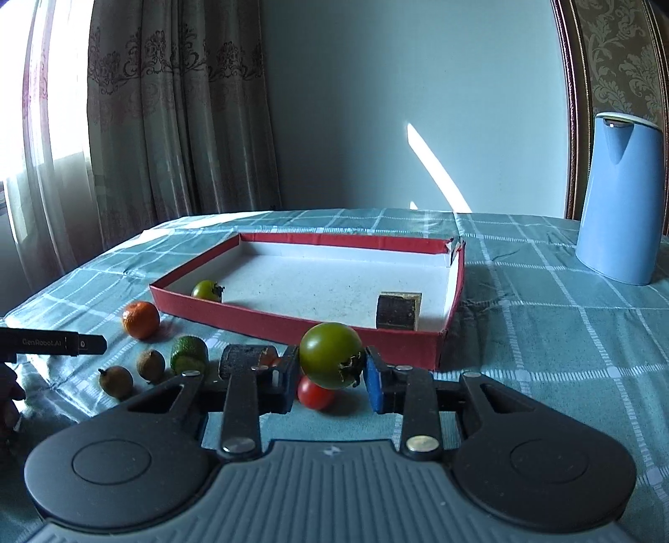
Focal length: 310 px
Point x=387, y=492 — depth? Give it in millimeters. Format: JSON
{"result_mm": 44}

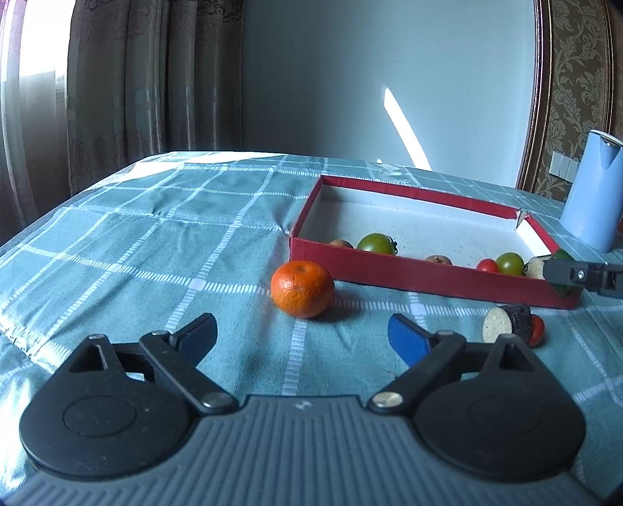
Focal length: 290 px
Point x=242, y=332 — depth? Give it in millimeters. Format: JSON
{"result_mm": 184}

